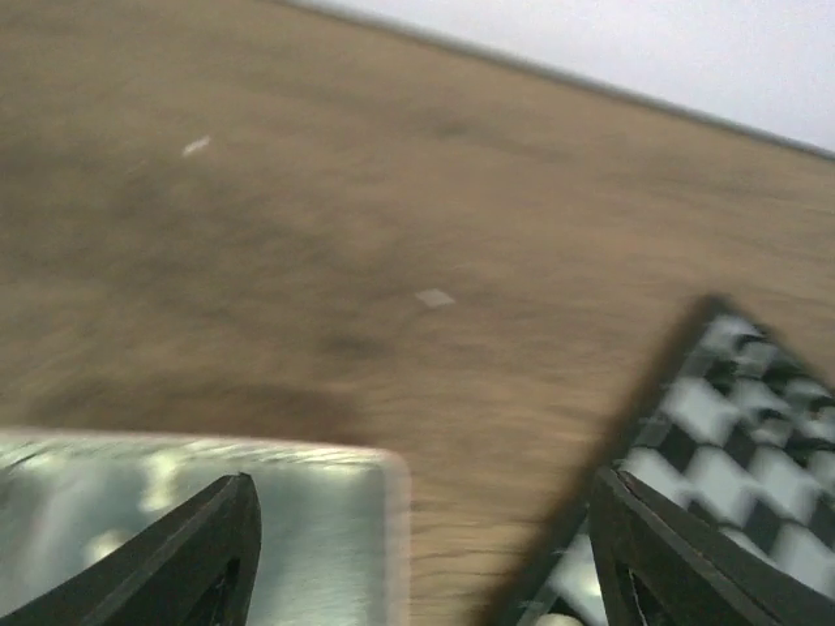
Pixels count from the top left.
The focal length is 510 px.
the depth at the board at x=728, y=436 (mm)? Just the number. 313
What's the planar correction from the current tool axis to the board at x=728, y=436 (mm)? right: 189, down: 127
